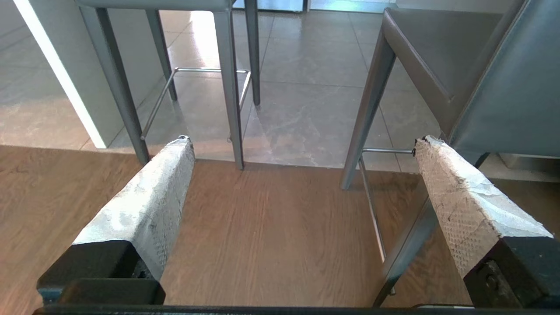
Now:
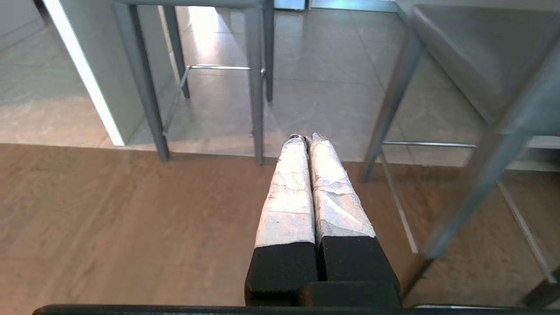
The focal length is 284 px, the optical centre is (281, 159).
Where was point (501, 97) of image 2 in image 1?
[448, 109]
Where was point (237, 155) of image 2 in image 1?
[218, 160]
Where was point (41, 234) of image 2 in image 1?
[12, 237]
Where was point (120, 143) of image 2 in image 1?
[102, 146]
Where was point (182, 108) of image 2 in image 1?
[169, 111]
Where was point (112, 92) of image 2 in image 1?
[92, 95]
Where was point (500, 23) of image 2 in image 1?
[471, 28]
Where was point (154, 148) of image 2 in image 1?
[133, 152]
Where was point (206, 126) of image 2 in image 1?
[190, 129]
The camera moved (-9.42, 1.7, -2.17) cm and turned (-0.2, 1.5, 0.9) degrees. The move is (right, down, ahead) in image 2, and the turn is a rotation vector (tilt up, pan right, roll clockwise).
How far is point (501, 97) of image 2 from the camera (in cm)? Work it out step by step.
Same point in image 1: (448, 109)
Lens distortion: small
Corrected for the turn = (448, 109) rotated by (0.2, -1.5, -0.9) degrees = (437, 106)
Parallax in x = 437 − 501 = -64 px
Pixels from centre = 437 − 281 = 156 px
Depth = (focal length × move right − pixels from centre × move ahead) / parallax = (284 × (-9.42) − 156 × (-2.17)) / (-64) = (-2675.28 − (-338.52)) / (-64) = -2336.76 / (-64) = 36.5 cm
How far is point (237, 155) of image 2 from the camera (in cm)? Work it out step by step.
Same point in image 1: (218, 160)
Lens distortion: small
Corrected for the turn = (218, 160) rotated by (0.2, -1.5, -0.9) degrees = (210, 160)
Parallax in x = 210 − 237 = -27 px
Pixels from centre = 210 − 281 = -71 px
Depth = (focal length × move right − pixels from centre × move ahead) / parallax = (284 × (-9.42) − (-71) × (-2.17)) / (-27) = (-2675.28 − 154.07) / (-27) = -2829.35 / (-27) = 104.8 cm
